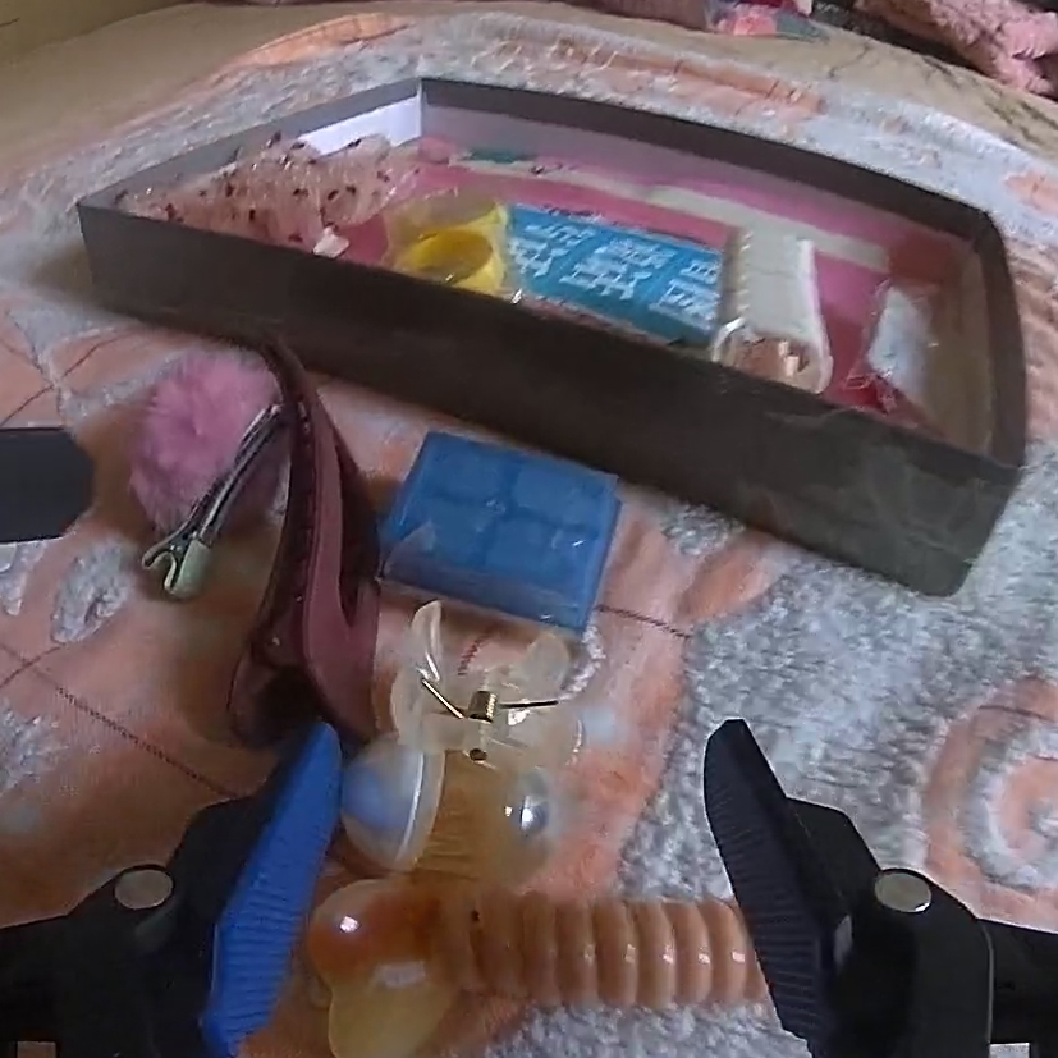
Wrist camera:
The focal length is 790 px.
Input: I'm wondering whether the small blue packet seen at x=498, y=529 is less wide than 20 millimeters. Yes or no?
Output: No
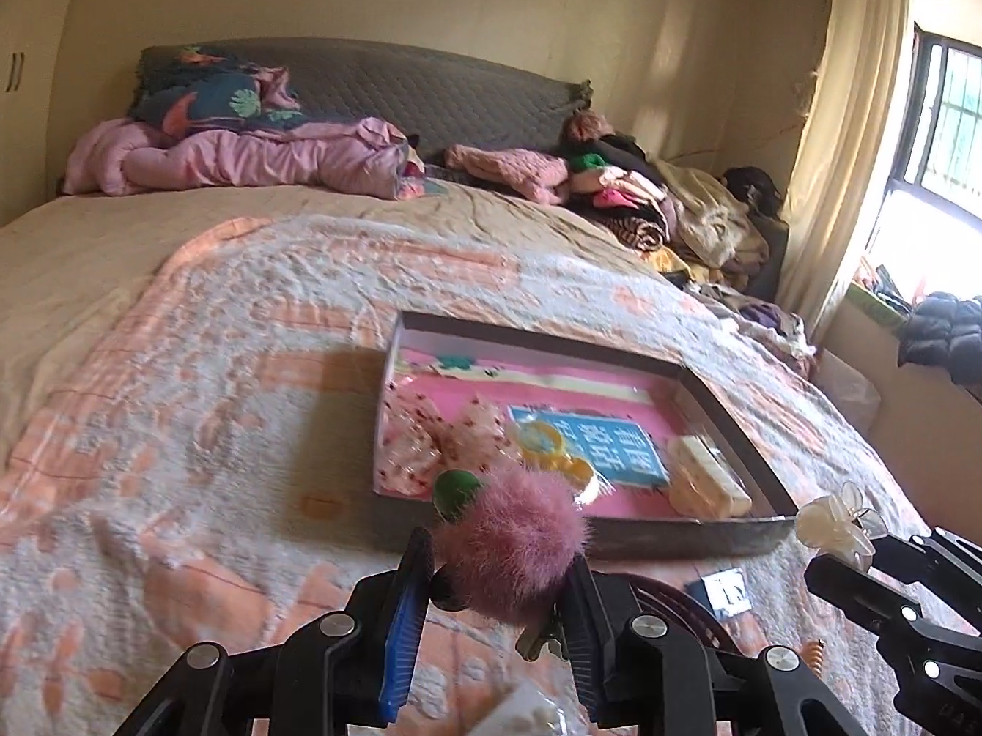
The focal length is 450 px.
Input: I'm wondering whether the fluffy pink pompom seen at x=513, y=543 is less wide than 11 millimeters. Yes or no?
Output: No
